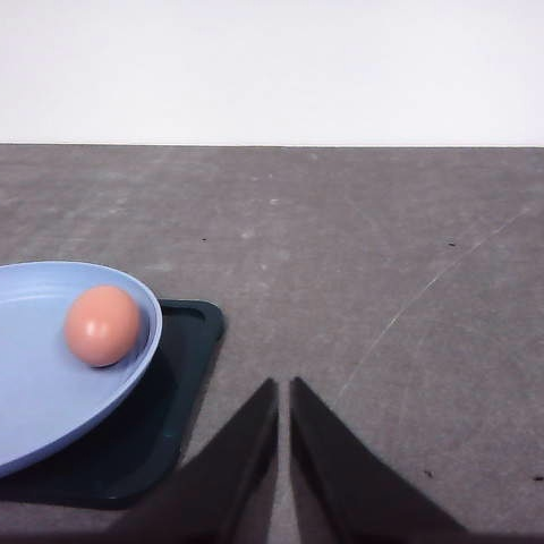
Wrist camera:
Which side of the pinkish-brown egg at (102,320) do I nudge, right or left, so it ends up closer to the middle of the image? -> Left.
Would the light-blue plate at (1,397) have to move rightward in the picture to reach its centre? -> Yes.
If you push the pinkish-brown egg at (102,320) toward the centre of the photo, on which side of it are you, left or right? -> Left.
